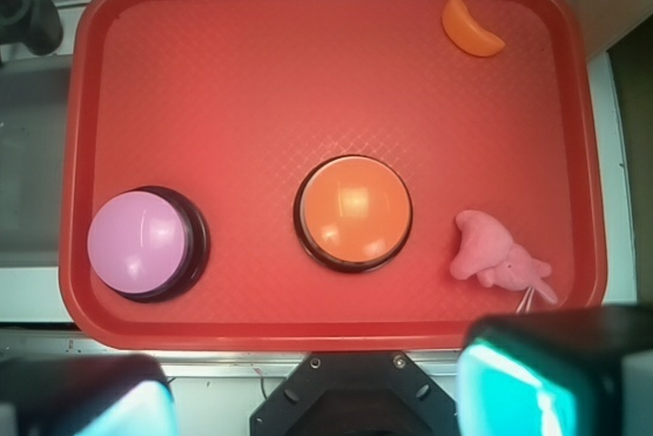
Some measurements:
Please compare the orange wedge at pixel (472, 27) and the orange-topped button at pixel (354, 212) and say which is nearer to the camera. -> Closer: the orange-topped button
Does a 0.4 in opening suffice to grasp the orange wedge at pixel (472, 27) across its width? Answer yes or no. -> no
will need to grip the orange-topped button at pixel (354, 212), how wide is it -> It's about 7.7 cm across.
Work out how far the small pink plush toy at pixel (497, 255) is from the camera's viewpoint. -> The small pink plush toy at pixel (497, 255) sits about 28.1 cm away.
